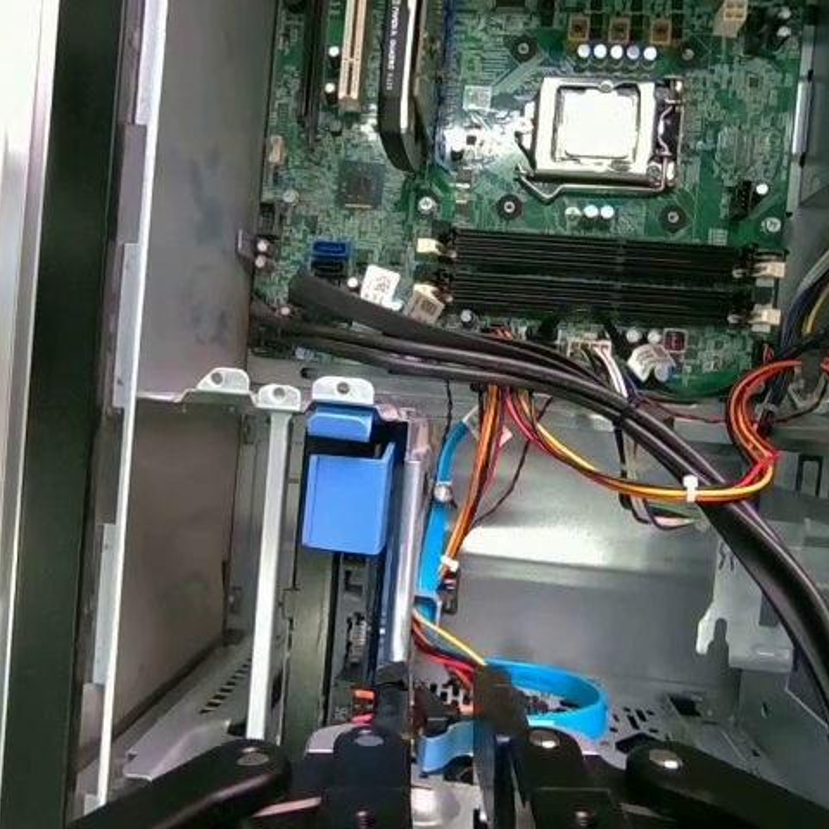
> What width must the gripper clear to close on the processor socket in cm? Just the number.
5.1
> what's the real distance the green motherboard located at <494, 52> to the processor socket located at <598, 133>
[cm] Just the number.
6.4
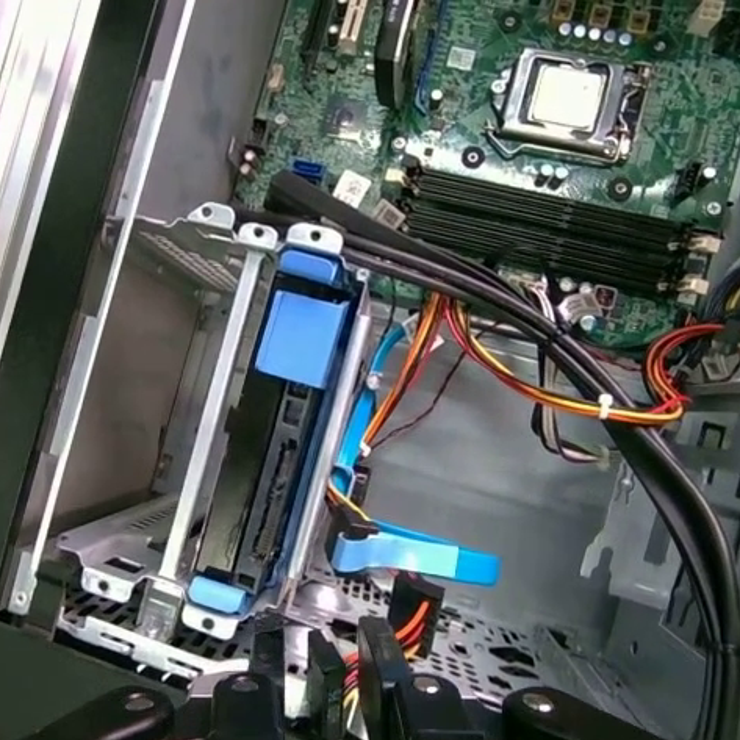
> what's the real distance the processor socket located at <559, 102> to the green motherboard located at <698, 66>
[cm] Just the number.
7.0
